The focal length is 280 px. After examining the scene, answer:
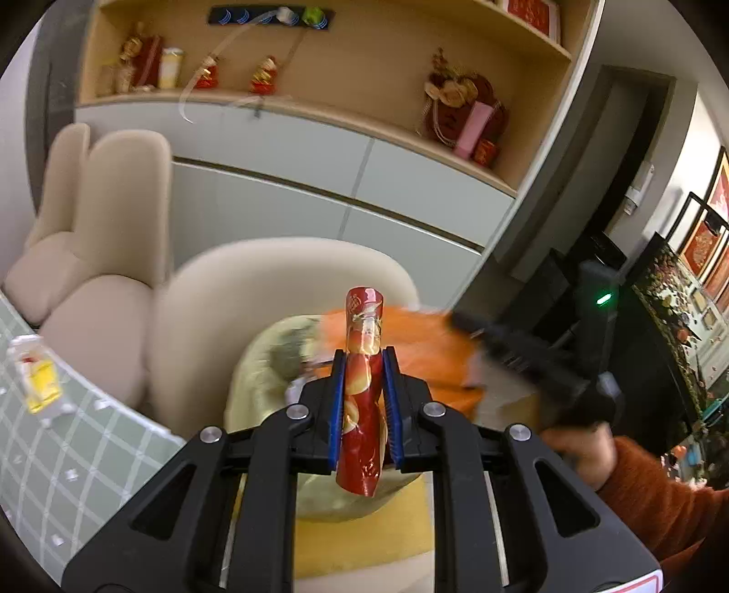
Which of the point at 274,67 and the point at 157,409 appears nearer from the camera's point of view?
the point at 157,409

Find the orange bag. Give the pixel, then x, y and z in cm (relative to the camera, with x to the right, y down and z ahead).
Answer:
(423, 346), at (5.3, 4.8, 23.4)

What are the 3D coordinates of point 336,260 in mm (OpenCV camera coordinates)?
(-31, -36, 330)

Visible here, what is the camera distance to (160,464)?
0.578 ft

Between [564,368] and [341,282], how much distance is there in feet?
0.84

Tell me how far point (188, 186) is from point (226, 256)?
66.3 cm

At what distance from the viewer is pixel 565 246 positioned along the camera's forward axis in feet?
7.17

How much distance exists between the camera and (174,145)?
624 mm

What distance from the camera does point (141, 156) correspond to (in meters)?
0.48

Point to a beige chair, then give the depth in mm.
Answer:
(273, 273), 292 mm

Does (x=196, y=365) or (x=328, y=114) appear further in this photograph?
(x=328, y=114)

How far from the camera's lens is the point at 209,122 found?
1.918 feet

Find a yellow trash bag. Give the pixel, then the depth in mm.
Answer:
[259, 378], 235 mm

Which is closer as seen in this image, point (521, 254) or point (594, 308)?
point (594, 308)

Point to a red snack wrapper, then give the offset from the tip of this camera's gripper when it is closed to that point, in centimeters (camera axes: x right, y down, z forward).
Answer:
(361, 392), offset (0.0, 0.2, -3.4)

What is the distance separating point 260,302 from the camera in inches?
11.41

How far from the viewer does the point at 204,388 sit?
0.27 metres

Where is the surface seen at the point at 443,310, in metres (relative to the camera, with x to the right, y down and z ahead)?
(0.277, 0.067, 0.936)

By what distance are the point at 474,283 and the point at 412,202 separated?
5.352 feet

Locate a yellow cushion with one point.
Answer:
[364, 543]

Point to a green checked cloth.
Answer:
(68, 456)

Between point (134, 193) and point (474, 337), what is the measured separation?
0.80 meters

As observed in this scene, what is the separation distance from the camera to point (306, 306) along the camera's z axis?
1.063ft
